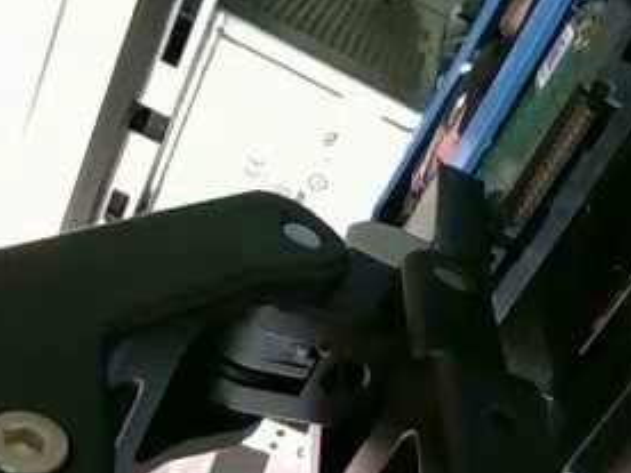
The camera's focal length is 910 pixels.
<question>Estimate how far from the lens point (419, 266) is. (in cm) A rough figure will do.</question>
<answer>12 cm</answer>
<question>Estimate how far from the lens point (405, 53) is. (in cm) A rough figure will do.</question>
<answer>37 cm</answer>
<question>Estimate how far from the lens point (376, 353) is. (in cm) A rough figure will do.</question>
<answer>11 cm</answer>
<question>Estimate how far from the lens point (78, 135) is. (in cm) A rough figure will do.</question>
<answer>33 cm</answer>
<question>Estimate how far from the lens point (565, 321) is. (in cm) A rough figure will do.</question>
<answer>13 cm</answer>
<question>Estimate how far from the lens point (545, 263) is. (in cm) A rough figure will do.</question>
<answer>13 cm</answer>
